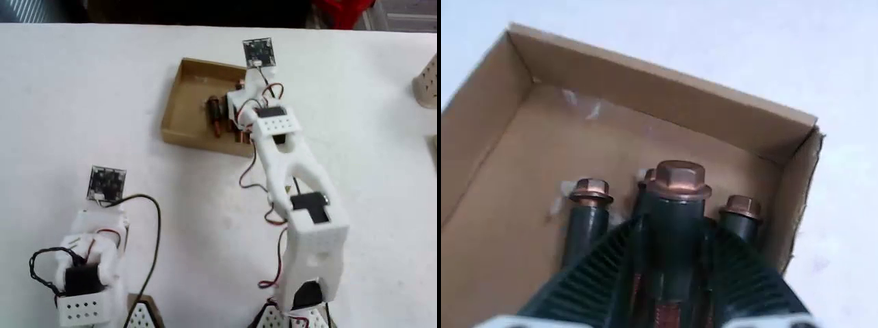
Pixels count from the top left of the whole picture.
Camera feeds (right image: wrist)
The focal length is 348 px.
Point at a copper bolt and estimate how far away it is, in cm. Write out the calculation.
Position in the image: (678, 181)
Edge pixels: (679, 160), (679, 199)
Size in the image = 199 - 160 = 39 px
Real size ~ 1.4 cm
Depth = focal length * real size / size in the image = 348 * 1.4 / 39 = 12.5 cm
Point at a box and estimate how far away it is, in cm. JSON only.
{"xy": [663, 84], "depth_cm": 16.7}
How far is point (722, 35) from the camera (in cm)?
21.8
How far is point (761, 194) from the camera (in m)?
0.179
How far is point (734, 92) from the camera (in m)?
0.159
